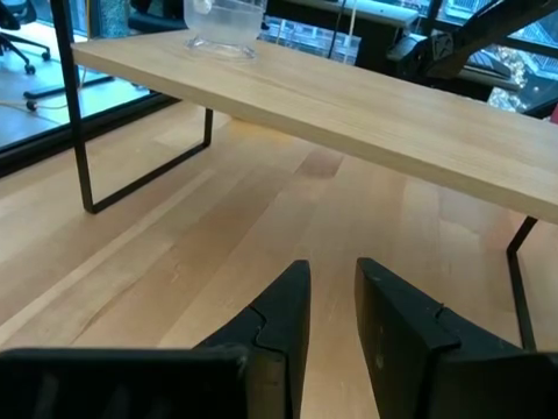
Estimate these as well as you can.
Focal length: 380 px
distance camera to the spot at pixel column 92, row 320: 25.4 centimeters
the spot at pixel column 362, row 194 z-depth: 46.3 centimeters
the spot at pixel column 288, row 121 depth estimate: 22.7 centimeters
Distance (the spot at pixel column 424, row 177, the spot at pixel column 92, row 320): 23.1 centimeters
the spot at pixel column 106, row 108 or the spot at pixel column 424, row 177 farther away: the spot at pixel column 106, row 108
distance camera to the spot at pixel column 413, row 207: 45.7 centimeters
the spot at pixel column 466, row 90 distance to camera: 99.0 centimeters
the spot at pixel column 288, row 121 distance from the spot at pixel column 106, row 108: 37.4 centimeters
